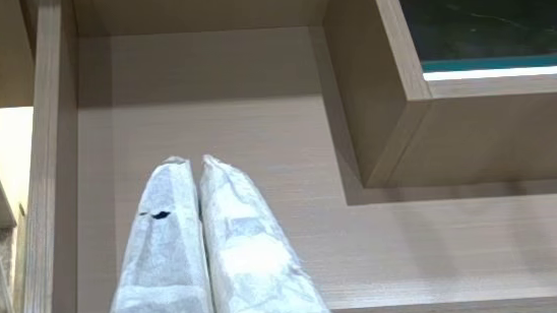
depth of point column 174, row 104 60.6 cm
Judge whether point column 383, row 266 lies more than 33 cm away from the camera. Yep
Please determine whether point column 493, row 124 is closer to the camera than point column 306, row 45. Yep
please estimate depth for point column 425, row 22 76.1 cm
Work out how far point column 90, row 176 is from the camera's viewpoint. 55.2 cm
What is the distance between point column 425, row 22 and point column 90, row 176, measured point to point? 40.3 cm
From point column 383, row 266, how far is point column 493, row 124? 13.3 cm
